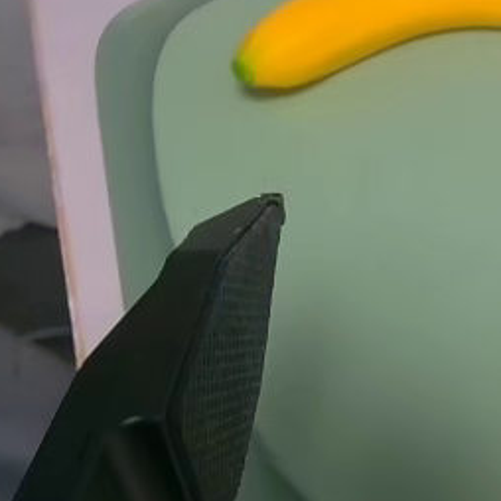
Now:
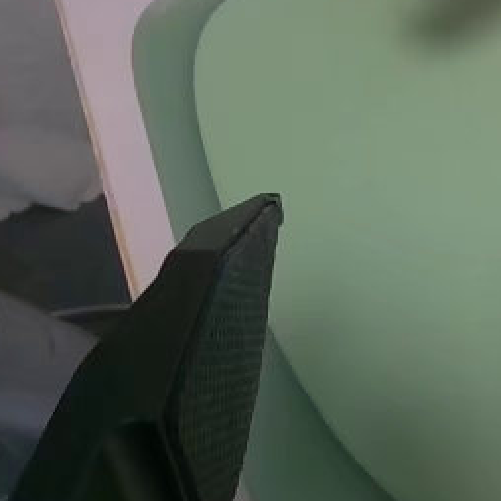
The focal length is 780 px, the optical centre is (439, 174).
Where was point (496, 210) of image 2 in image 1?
[440, 221]
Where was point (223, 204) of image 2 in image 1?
[170, 209]
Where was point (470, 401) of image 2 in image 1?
[397, 407]
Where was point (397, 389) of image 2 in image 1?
[324, 394]
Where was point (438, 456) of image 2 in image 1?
[360, 461]
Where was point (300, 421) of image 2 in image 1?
hidden
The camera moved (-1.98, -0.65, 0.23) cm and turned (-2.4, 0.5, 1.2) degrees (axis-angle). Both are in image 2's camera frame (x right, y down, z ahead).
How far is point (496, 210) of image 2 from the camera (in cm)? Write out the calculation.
Same point in image 1: (440, 221)
Lens distortion: small
Corrected for the turn = (440, 221) rotated by (2.4, -0.5, -1.2) degrees = (434, 188)
Disparity in x = 434 - 496 = -62 px
Pixels from centre = 434 - 439 = -5 px
Depth = (focal length * move right - pixels from centre * move ahead) / disparity = (780 * (-1.98) - (-5) * 0.23) / (-62) = (-1544.4 - (-1.15)) / (-62) = -1543.25 / (-62) = 24.9 cm
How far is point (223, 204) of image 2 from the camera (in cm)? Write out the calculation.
Same point in image 1: (170, 209)
Lens distortion: small
Corrected for the turn = (170, 209) rotated by (2.4, -0.5, -1.2) degrees = (163, 182)
Disparity in x = 163 - 223 = -60 px
Pixels from centre = 163 - 439 = -276 px
Depth = (focal length * move right - pixels from centre * move ahead) / disparity = (780 * (-1.98) - (-276) * 0.23) / (-60) = (-1544.4 - (-63.48)) / (-60) = -1480.92 / (-60) = 24.7 cm
